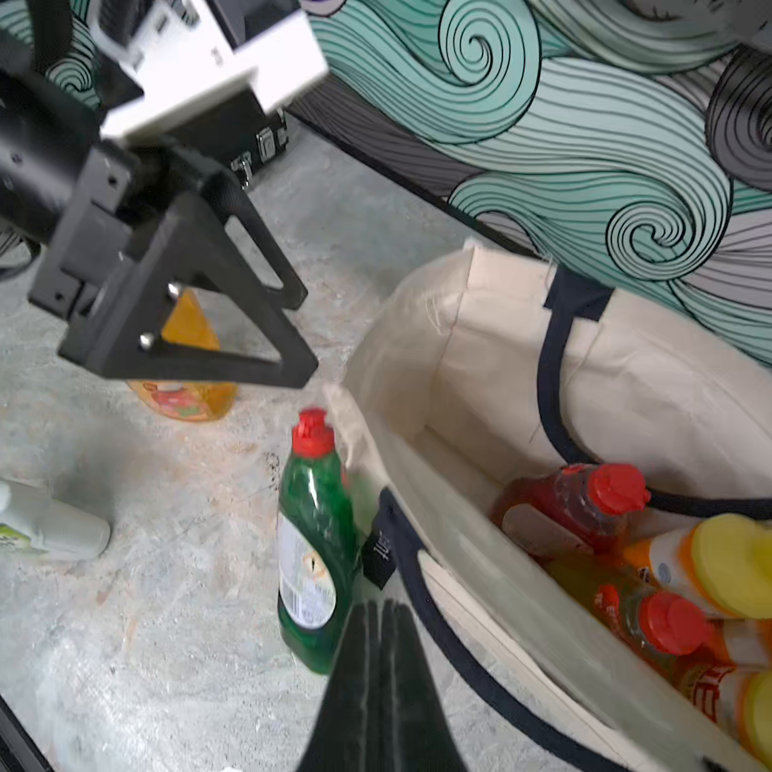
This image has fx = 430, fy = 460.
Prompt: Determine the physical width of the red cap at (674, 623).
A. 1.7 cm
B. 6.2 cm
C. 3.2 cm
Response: C. 3.2 cm

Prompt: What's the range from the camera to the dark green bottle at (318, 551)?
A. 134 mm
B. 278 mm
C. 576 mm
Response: B. 278 mm

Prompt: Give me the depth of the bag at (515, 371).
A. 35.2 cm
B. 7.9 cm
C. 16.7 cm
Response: A. 35.2 cm

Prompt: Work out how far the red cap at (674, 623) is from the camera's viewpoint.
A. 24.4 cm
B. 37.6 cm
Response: A. 24.4 cm

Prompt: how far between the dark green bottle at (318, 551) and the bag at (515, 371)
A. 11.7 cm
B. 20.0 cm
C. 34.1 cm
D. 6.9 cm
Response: B. 20.0 cm

